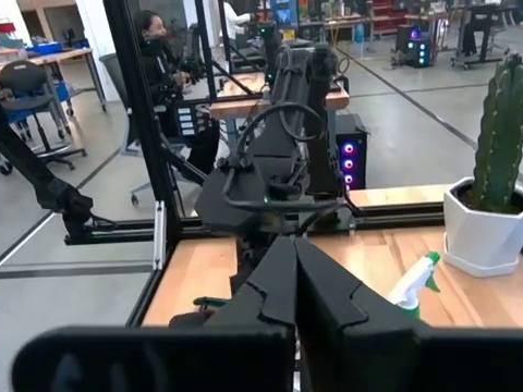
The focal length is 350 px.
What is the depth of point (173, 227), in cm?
82.4
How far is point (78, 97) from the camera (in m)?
5.83
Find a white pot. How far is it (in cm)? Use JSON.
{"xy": [485, 234], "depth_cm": 58.4}
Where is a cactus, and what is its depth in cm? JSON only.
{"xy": [507, 101], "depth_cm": 51.8}
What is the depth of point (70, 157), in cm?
393.9
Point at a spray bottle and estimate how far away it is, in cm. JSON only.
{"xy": [417, 279], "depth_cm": 43.1}
